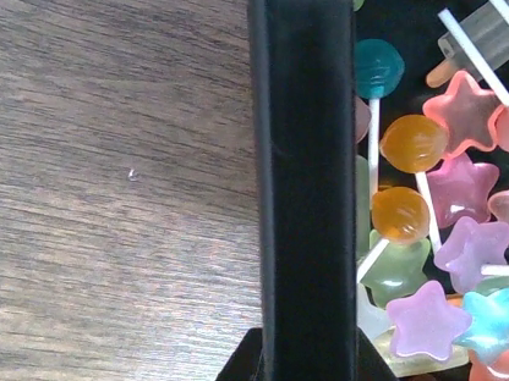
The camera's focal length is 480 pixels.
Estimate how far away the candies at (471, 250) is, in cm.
12.6
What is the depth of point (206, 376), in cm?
13.4
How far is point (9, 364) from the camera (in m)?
0.13
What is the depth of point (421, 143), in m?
0.12
